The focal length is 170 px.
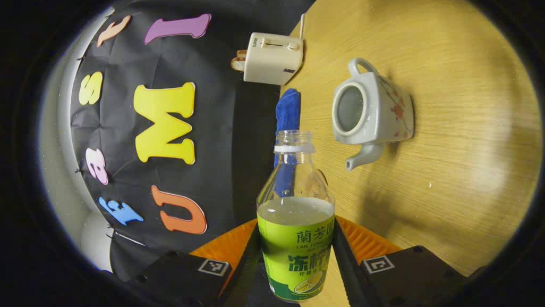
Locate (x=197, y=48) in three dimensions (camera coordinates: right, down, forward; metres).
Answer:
(-0.307, -0.450, 0.493)

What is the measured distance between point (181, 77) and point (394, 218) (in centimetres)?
72.1

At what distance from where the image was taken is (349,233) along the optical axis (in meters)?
0.10

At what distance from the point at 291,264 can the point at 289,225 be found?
0.04 meters

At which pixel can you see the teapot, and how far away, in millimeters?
(371, 110), 91 millimeters

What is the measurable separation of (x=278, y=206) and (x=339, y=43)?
0.945 ft

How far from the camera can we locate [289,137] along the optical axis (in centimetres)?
11.1

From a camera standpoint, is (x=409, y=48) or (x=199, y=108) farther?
(x=199, y=108)

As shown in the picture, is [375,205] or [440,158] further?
[375,205]

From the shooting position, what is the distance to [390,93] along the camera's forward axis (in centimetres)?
8.7

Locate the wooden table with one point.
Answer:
[463,131]

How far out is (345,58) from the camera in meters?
0.20

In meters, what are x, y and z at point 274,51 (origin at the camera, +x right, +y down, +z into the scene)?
(-0.004, -0.283, 0.347)

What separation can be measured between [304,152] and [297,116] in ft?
0.94

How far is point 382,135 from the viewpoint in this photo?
3.56 inches

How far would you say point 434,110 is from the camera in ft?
0.26

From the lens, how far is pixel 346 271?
0.07 meters

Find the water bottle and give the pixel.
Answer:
(296, 232)

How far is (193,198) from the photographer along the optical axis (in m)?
0.65
